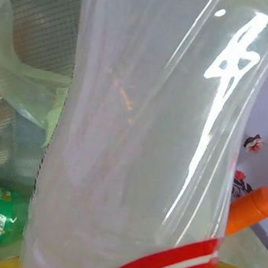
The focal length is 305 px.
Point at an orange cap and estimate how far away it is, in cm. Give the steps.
Pixel: (253, 208)
Opposite edges: (242, 196), (255, 222)
Span in pixels = sqrt((255 - 242)^2 + (222 - 196)^2) = 29 px
Real span ≈ 5.1 cm
Distance from the camera = focal length * real span / span in pixels = 305 * 5.1 / 29 = 53.6 cm
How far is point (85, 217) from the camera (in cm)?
6.5
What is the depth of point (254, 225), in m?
0.71
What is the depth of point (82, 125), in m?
0.07
